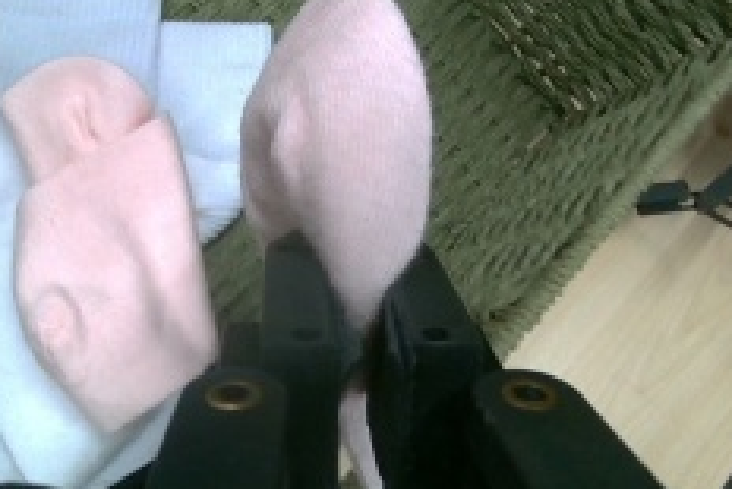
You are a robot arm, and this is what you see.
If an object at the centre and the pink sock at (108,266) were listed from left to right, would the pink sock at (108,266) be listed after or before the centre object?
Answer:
before
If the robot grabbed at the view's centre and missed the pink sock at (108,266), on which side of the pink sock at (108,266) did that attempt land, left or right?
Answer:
right
